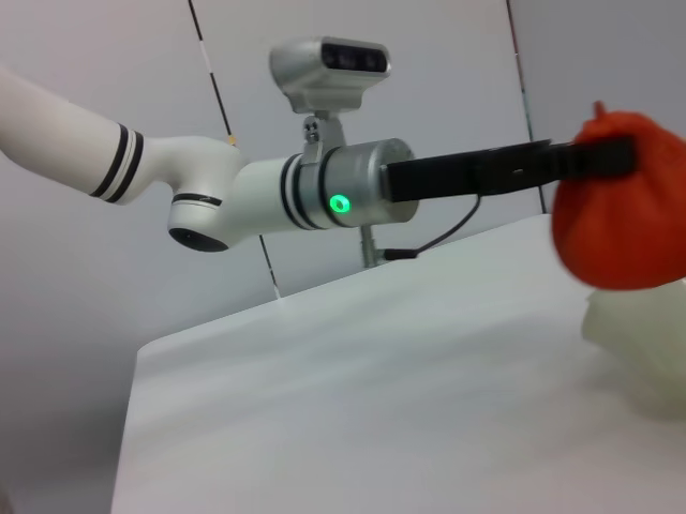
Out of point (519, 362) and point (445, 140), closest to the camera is point (519, 362).
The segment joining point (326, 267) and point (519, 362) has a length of 0.415 m.
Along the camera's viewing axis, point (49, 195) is 0.797 m out.
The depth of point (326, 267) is 0.902 m.
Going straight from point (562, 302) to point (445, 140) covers 0.350 m.
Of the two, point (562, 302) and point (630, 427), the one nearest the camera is point (630, 427).
